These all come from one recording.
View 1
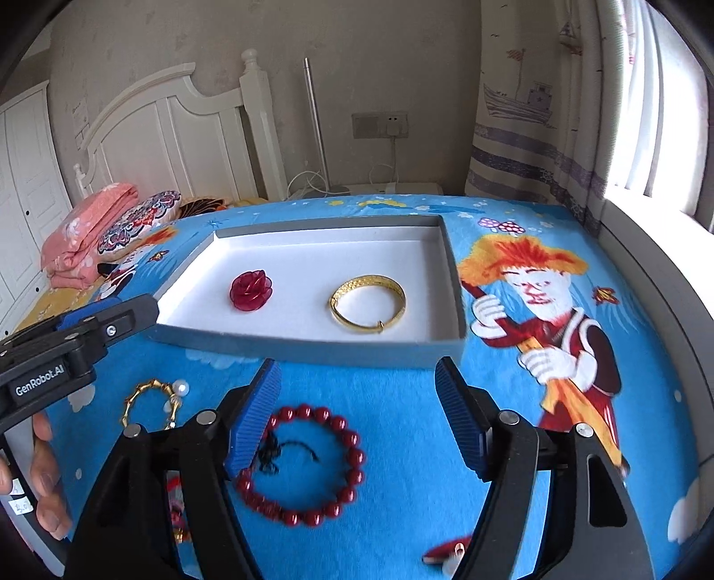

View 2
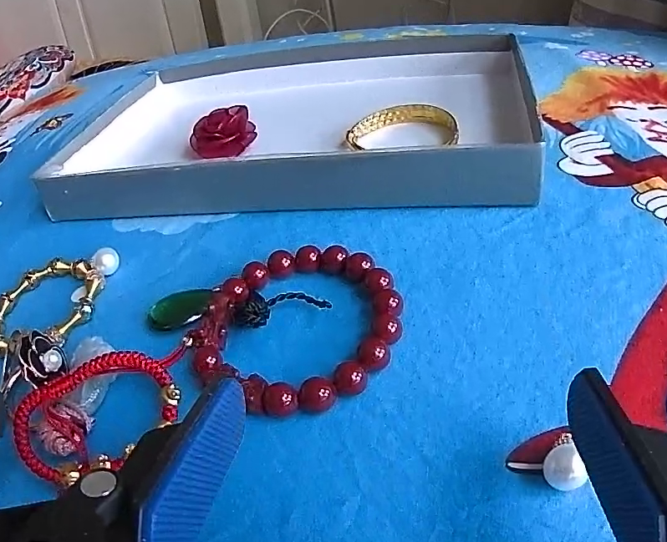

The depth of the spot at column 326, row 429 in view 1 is 16 centimetres.
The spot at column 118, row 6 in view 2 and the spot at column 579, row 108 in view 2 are 108 centimetres apart.
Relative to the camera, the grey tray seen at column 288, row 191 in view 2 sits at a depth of 25 centimetres.
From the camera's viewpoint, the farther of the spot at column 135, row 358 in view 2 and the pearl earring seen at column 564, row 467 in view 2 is the spot at column 135, row 358 in view 2.
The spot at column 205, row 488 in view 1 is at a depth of 4 centimetres.
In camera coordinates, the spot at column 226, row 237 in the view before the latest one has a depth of 34 centimetres.
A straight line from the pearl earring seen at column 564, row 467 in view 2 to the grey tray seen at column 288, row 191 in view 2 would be 17 centimetres long.
